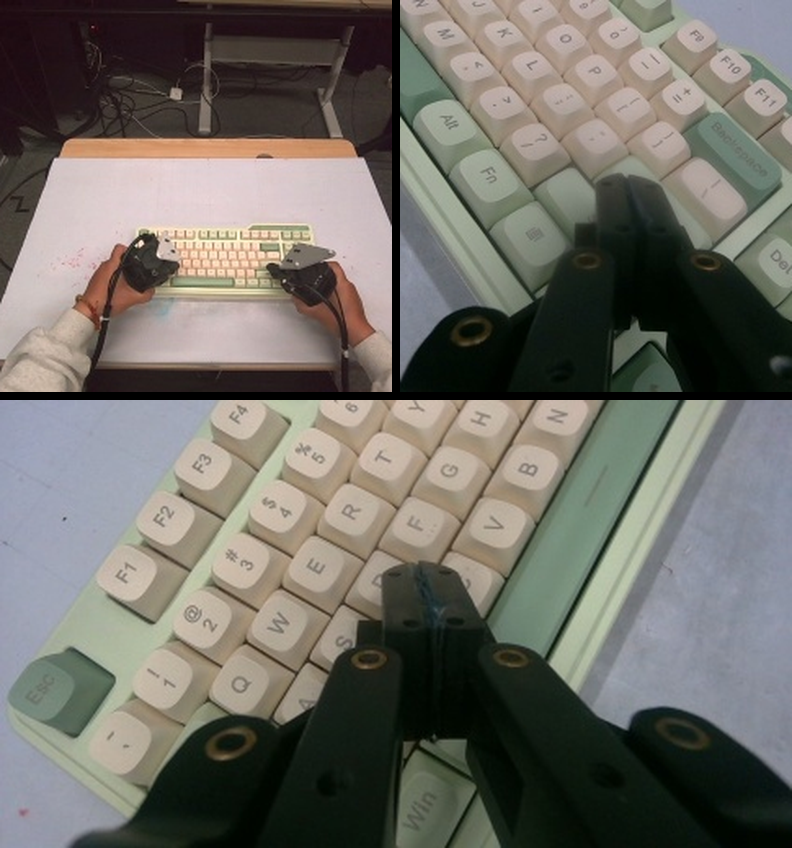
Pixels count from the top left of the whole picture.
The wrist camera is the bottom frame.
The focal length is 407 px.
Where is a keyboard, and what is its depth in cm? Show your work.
Position in the image: (309, 540)
Edge pixels: (45, 645), (693, 461)
Size in the image = √((693 − 45)² + (645 − 461)²) = 674 px
Physical size ≈ 19.7 cm
Distance from the camera = focal length × physical size / size in the image = 407 × 19.7 / 674 = 11.9 cm
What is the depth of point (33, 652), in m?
0.158
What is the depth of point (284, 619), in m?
0.110
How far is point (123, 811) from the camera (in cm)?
10.9
